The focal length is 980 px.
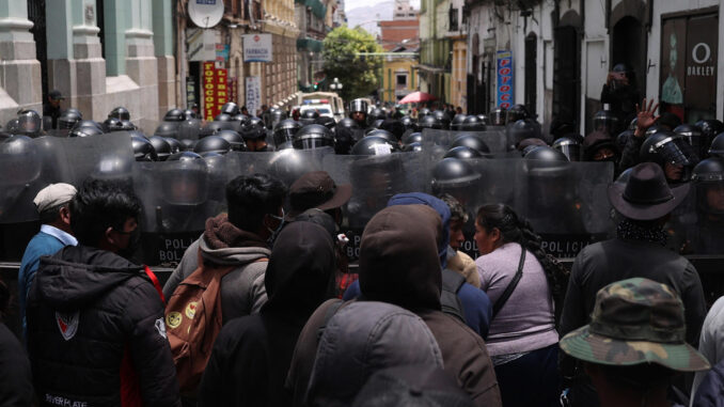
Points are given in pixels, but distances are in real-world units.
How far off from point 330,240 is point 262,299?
1.98 feet

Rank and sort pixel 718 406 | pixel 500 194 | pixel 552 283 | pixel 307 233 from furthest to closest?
1. pixel 500 194
2. pixel 552 283
3. pixel 307 233
4. pixel 718 406

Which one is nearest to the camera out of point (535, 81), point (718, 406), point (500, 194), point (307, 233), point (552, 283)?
point (718, 406)

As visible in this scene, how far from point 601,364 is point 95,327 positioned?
1.88m

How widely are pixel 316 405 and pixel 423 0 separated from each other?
66951mm

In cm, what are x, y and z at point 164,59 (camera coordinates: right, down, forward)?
(-508, -372, 2519)

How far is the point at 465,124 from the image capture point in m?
14.2

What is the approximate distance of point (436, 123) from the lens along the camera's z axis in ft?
50.6

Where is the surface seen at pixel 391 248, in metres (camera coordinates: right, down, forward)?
(0.09, 0.13, 2.83)

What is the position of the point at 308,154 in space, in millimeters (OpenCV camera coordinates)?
(-395, -360, 7164)

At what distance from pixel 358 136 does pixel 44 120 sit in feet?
14.3

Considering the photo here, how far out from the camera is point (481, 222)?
4801 mm

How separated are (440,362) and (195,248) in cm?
236

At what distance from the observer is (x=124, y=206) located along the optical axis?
382cm

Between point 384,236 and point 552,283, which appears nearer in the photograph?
point 384,236

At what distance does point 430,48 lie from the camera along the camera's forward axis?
6091 centimetres

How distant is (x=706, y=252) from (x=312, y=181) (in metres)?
2.64

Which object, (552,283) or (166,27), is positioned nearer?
(552,283)

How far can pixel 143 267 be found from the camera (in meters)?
3.68

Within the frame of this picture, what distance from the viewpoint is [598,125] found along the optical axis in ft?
36.4

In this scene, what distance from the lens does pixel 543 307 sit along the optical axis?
4574mm

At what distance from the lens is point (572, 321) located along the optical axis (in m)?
4.25

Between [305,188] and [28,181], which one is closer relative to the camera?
[305,188]
